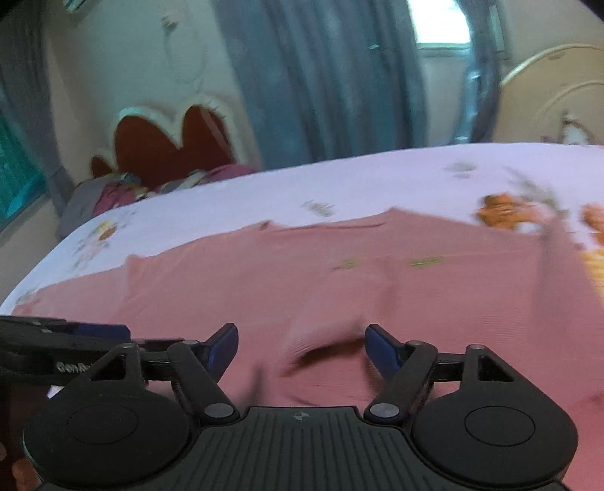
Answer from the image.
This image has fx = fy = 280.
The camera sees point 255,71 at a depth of 110.2 cm.
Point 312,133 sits 125.2 cm from the camera.
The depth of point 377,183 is 40.0 cm.
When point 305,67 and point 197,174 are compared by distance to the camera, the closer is point 305,67.
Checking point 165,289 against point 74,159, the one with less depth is point 165,289.
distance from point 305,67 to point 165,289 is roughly 117.2 cm
